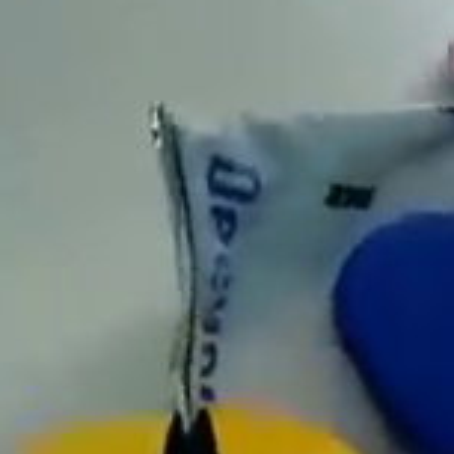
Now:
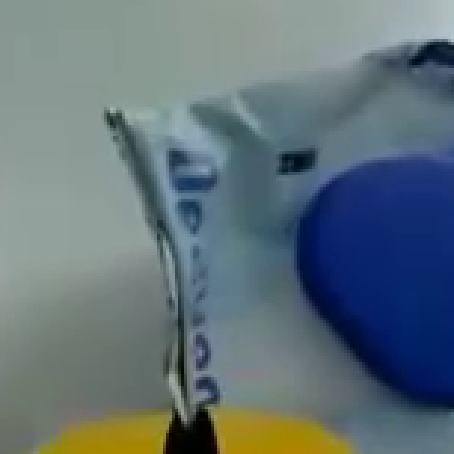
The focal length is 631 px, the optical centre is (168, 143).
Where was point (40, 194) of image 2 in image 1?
out of view
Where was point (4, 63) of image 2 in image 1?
out of view
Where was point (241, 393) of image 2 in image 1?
out of view
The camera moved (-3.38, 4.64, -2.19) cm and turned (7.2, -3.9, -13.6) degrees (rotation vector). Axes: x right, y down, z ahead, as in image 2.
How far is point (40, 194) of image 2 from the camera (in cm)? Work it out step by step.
Match in image 1: out of view, so can't triangulate
Estimated depth ≈ 19.5 cm
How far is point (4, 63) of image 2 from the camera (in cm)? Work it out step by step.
Match in image 1: out of view, so can't triangulate
Estimated depth ≈ 22.1 cm
